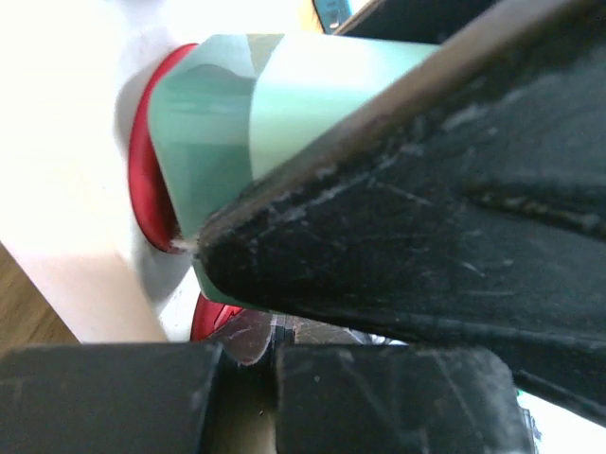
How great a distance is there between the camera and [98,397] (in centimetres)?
3.2

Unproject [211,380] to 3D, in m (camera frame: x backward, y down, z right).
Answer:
(-0.037, 0.015, -0.009)

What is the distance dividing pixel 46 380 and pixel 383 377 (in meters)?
0.03

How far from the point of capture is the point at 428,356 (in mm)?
34

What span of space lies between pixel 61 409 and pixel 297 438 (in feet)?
0.07

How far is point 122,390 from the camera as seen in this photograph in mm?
32

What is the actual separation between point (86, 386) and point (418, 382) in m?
0.03

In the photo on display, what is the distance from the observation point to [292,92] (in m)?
0.06

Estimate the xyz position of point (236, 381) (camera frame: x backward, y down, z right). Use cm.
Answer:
(-4.4, 1.8, -0.8)

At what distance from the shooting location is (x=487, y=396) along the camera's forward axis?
0.03m

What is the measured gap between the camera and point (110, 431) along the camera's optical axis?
0.098 feet

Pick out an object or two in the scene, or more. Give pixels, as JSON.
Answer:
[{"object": "green plug", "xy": [246, 113]}, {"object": "red outlet", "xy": [151, 181]}]

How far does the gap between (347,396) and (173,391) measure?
0.01 m

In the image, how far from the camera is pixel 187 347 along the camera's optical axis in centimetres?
3.5

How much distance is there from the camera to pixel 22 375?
33 millimetres
